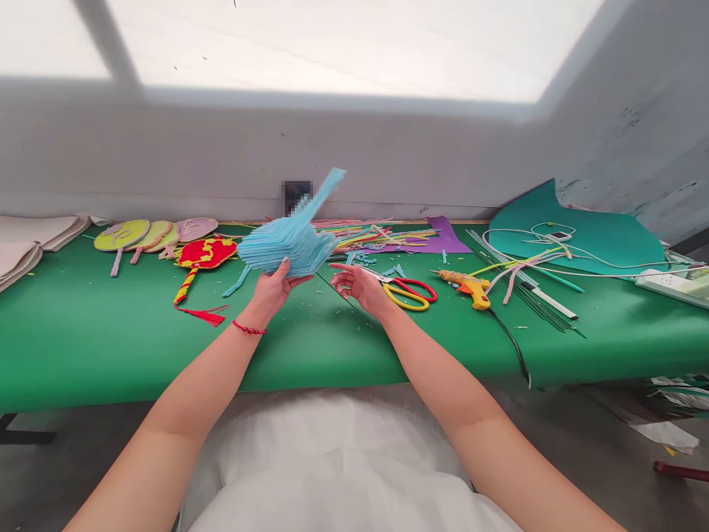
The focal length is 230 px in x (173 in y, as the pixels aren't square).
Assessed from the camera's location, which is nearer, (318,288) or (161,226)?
(318,288)

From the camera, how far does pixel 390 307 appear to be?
0.388 m

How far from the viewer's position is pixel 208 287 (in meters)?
0.452

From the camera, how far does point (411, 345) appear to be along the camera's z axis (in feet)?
1.203

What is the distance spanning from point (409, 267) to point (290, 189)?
1.387 feet

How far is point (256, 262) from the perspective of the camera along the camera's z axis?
0.355 metres

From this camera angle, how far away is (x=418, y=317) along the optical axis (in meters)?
0.481

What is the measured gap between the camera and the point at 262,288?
1.134 ft

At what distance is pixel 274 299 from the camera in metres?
0.351

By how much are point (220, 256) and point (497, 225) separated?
0.879 meters

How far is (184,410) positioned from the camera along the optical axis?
0.241m

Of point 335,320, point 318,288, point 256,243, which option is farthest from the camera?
point 318,288

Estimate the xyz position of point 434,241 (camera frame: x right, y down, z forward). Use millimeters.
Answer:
(227, -92, 725)

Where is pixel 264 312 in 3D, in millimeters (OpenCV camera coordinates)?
(-138, 95, 337)

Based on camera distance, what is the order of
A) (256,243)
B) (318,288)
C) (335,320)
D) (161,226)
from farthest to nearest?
(161,226)
(318,288)
(335,320)
(256,243)

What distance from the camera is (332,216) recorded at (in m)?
0.752

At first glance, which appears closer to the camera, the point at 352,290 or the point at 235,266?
the point at 352,290

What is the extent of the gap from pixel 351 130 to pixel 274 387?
77.9cm

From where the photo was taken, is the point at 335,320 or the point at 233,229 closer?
the point at 335,320

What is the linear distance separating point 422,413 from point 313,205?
1.676 ft

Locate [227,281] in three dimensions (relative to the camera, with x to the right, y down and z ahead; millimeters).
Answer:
(-284, 45, 478)

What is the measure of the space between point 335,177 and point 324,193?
42mm

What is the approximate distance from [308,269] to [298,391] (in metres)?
0.271
